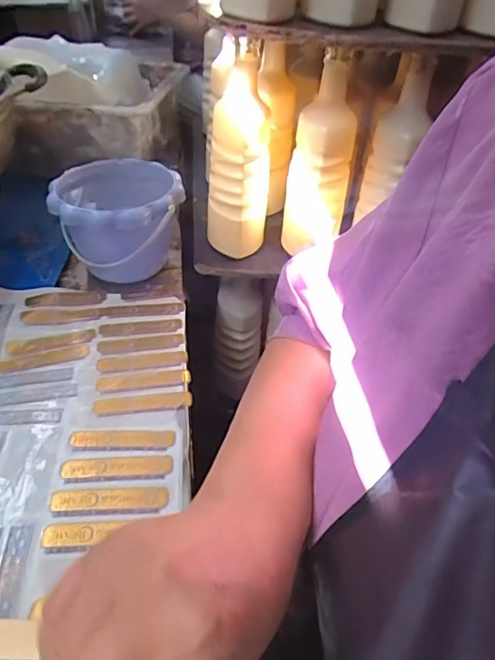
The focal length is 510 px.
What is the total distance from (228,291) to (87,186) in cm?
24.6

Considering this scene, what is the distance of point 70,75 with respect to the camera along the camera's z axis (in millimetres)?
902

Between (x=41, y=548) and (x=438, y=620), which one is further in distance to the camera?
(x=41, y=548)

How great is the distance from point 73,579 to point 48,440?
0.28 metres

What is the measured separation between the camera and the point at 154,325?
23.92 inches

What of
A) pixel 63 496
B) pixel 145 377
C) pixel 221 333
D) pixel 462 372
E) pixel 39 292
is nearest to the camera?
pixel 462 372

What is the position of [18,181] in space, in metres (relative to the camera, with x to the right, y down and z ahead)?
(-0.394, -0.256, 0.878)

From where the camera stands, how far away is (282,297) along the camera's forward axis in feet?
1.30

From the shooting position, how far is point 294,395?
0.35 m

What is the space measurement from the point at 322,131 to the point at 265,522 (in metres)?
0.47

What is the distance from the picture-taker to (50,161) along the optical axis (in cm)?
98.9

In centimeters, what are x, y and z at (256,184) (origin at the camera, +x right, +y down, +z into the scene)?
(1.2, -17.9, 63.1)

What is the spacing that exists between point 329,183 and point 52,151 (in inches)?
23.53

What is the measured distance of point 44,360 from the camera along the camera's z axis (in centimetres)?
55.2

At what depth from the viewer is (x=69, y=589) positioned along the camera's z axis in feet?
0.68

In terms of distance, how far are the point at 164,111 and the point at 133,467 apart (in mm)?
773

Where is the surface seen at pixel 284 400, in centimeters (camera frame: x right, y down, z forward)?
(2.6, 4.8, 34.7)

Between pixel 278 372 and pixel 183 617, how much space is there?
0.20 metres

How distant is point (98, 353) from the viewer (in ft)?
1.85

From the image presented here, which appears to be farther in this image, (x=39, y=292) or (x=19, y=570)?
(x=39, y=292)

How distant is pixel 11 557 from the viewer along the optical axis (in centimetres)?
38.2

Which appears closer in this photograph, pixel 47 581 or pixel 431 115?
pixel 47 581

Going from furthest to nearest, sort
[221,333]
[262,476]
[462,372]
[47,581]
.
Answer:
[221,333], [47,581], [262,476], [462,372]
